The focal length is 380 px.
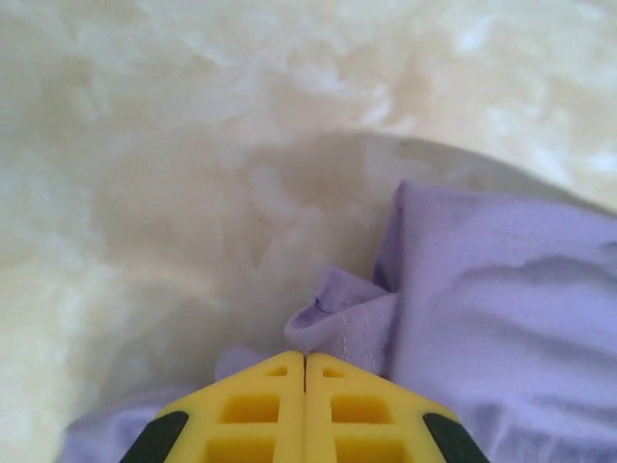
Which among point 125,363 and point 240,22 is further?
point 240,22

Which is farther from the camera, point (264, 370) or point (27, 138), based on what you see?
point (27, 138)

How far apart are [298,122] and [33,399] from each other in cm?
14.7

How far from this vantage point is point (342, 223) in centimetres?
16.1

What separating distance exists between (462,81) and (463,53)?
14 mm

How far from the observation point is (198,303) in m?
0.149

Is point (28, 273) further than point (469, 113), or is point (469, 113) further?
point (469, 113)

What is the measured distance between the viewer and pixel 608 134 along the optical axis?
7.36 inches

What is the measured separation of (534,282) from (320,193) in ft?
0.320

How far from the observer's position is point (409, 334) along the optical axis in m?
0.145

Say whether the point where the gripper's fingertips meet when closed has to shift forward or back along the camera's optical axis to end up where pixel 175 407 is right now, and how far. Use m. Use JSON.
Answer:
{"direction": "back", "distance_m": 0.028}

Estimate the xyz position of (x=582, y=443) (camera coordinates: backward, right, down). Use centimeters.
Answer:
(-16.3, 12.2, 9.0)

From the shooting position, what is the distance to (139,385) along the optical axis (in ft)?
0.467

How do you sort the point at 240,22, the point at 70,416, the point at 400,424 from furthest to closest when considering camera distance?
1. the point at 240,22
2. the point at 70,416
3. the point at 400,424

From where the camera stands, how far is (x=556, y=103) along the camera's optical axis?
18.4cm

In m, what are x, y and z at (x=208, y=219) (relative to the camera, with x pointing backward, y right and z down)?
(-0.153, -0.038, -0.006)

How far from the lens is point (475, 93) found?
17.8 cm

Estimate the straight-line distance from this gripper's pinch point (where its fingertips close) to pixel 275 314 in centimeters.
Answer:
6.0

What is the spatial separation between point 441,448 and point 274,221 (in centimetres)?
11.3

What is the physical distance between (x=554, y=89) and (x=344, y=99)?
0.354 feet

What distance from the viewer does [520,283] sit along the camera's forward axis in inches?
6.20

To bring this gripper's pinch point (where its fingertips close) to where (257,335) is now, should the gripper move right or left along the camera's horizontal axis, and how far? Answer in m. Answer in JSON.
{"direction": "left", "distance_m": 0.018}

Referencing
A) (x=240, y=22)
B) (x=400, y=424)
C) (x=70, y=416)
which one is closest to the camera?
(x=400, y=424)

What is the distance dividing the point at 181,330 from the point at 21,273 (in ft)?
0.206

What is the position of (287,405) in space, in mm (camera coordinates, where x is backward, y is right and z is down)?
(-67, -3, 30)

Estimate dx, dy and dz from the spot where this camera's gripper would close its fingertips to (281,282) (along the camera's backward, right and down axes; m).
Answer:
(-0.061, -0.009, -0.015)

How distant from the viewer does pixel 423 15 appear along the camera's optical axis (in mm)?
178
